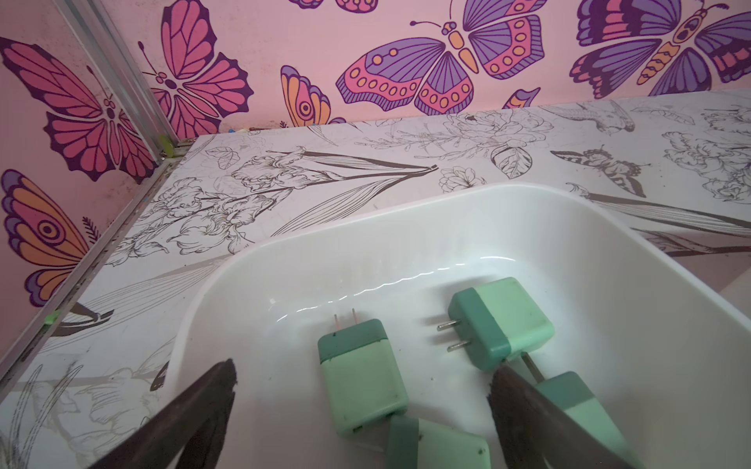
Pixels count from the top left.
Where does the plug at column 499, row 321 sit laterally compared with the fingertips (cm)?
Right 8.1cm.

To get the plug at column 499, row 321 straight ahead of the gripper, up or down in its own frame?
Down.

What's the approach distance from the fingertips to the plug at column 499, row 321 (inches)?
About 2.1in.

